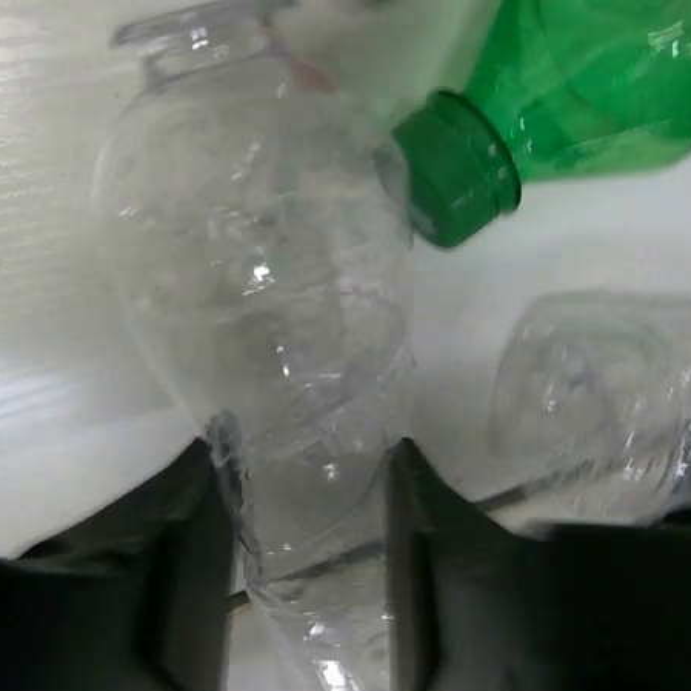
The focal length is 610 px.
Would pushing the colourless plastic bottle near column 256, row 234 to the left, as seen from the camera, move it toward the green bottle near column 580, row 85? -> no
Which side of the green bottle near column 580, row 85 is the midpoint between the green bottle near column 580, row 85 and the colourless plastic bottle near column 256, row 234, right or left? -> left
